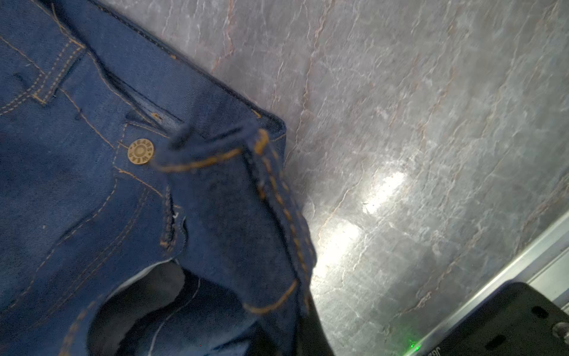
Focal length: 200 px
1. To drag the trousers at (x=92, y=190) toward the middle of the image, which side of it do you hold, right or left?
right
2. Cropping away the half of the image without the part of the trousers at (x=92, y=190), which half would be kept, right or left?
left
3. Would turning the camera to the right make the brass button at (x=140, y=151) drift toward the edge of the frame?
yes
